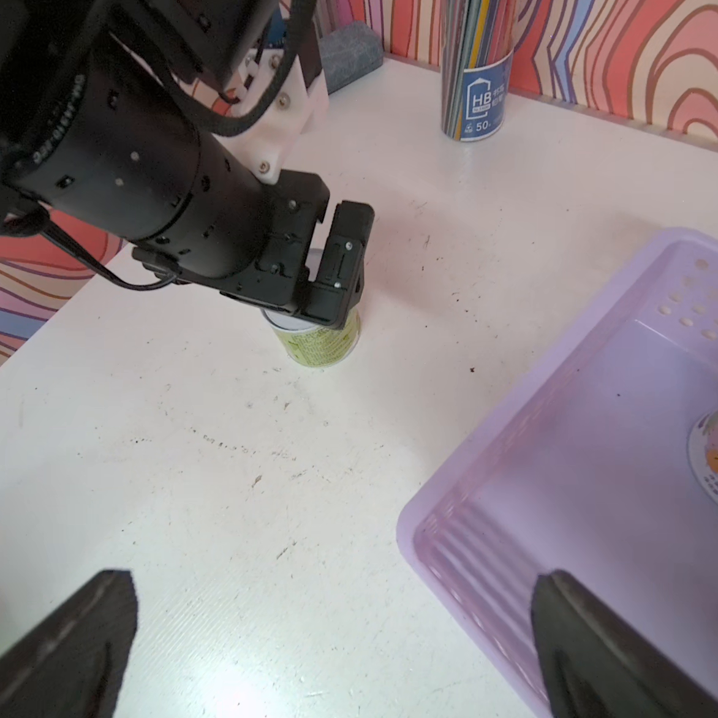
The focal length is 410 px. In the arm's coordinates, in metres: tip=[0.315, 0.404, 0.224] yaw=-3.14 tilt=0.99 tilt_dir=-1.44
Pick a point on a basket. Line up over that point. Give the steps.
Basket: pixel (524, 407)
Going straight down, the gripper lands at: (404, 606)
Offset right in the picture ≈ 0.081 m
Offset up in the picture ≈ 0.094 m
Picture right, in the arm's axes = (cos(yaw), sin(yaw)) = (cos(-3.14), sin(-3.14)) = (-1.000, -0.002)
Picture up, in the arm's axes = (-sin(yaw), cos(yaw)) = (0.002, -1.000)
Move = offset right · picture right + offset up · picture up = 0.081 · (-1.000, -0.002) + 0.094 · (0.002, -1.000) = (-0.081, -0.094) m
Target = tip + move = (0.315, 0.404) + (-0.081, -0.094) = (0.234, 0.310) m
Distance to move = √((-0.081)² + (-0.094)²) = 0.124 m
Lined up before the move (within 0.02 m)? 0.124 ≥ 0.02, so no
